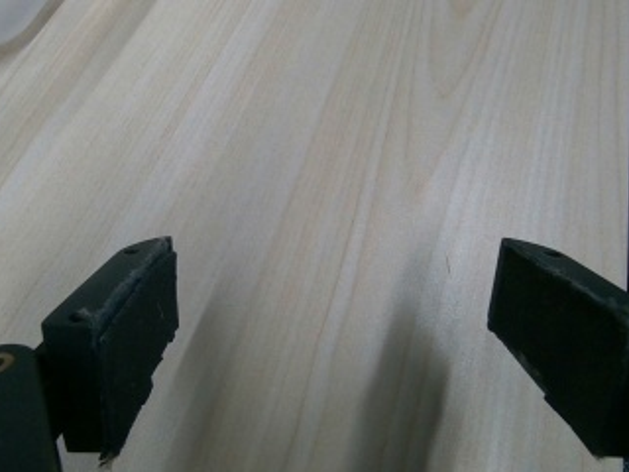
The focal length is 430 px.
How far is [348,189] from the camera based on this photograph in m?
0.14

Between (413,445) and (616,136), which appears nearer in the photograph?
(413,445)

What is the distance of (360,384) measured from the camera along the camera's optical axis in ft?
0.38

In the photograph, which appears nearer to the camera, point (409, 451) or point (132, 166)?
point (409, 451)

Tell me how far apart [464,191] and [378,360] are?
62 millimetres

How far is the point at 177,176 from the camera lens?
133 mm

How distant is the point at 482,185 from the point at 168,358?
11.1 cm

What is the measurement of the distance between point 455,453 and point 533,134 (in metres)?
0.11

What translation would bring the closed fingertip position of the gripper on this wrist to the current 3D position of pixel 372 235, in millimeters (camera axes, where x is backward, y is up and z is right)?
(-19, 8, 13)

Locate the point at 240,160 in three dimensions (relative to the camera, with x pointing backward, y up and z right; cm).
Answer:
(-13.7, 2.4, -2.4)

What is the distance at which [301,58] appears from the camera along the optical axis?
0.15 meters

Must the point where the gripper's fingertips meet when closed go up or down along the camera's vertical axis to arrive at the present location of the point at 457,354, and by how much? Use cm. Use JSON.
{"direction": "down", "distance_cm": 2.6}

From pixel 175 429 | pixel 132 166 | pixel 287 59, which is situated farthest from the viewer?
pixel 287 59

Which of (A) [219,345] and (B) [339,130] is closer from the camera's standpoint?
(A) [219,345]

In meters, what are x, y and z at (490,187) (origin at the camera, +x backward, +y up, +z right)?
(-0.143, 0.016, 0.058)

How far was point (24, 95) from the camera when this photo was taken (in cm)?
13.7

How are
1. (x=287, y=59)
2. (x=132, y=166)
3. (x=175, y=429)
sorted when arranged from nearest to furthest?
(x=175, y=429), (x=132, y=166), (x=287, y=59)

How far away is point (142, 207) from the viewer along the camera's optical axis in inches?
5.02

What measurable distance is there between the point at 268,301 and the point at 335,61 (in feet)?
0.30

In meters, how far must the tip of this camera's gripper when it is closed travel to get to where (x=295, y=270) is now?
0.02

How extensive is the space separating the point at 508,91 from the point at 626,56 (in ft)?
0.18

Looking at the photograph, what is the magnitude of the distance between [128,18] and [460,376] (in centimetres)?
16.4

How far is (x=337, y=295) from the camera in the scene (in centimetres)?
12.4

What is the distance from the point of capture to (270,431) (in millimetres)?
110

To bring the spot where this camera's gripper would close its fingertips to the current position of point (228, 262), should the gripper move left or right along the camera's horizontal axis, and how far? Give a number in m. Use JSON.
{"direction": "left", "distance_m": 0.030}

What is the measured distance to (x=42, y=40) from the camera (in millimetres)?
145

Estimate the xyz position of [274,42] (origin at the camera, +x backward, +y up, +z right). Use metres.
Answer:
(-0.156, 0.071, -0.015)
